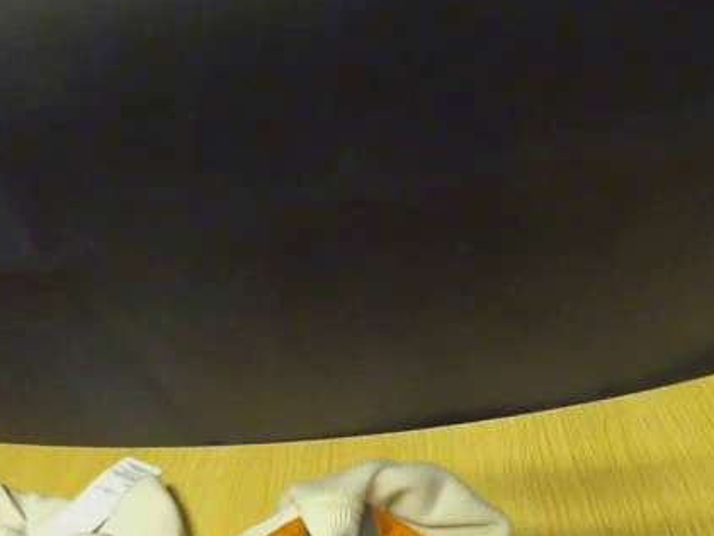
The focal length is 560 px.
the spot at pixel column 461, row 405 camera distance	28.8 cm.
the spot at pixel column 21, row 347 distance from lens	27.7 cm.
the spot at pixel column 432, row 2 depth	16.5 cm.
the spot at pixel column 152, row 62 or the spot at pixel column 79, row 400 nearer camera	The spot at pixel column 152, row 62.
which farther the spot at pixel column 407, row 153 vs the spot at pixel column 704, row 382	The spot at pixel column 704, row 382.
the spot at pixel column 21, row 347 distance from the spot at pixel column 461, row 405	26.0 cm.
distance between the spot at pixel column 152, row 62 and the spot at pixel column 79, row 400	24.0 cm.
